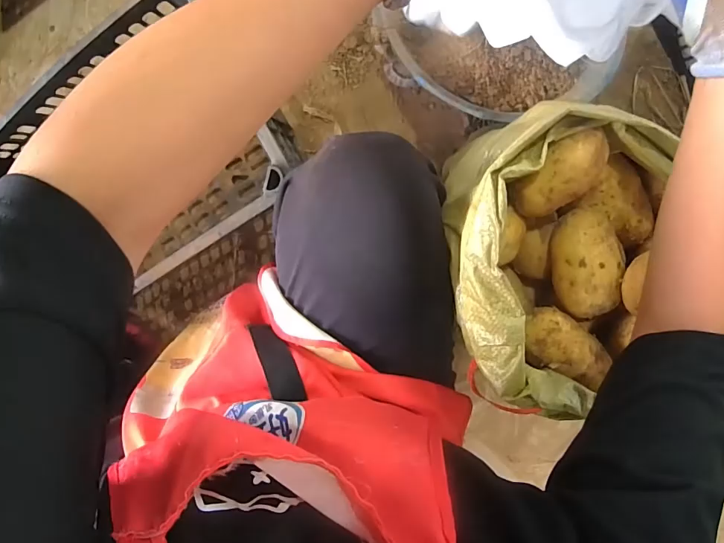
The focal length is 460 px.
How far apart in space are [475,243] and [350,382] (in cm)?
17.7

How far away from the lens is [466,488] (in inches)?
9.99

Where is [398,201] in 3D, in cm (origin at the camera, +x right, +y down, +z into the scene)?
(2.9, -5.6, 36.1)

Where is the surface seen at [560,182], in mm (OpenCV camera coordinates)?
(163, -71, 347)

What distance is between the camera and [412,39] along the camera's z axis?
1.988ft

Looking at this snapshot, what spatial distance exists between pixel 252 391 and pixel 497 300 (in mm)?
236

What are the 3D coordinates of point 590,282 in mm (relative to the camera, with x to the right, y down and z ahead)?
(201, 15, 372)

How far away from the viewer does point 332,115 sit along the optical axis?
2.468ft

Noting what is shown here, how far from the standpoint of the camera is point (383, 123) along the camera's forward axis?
2.504 feet

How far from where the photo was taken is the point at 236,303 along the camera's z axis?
550mm

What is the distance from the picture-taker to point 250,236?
0.789 meters

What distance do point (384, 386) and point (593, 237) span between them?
236 mm

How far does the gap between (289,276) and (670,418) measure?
347 mm

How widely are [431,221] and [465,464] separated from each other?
20.7 centimetres

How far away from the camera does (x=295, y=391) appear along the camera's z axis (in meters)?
0.401

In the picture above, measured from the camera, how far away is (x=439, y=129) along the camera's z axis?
761mm

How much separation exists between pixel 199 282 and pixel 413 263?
0.553 meters

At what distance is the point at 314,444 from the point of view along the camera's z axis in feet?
0.943
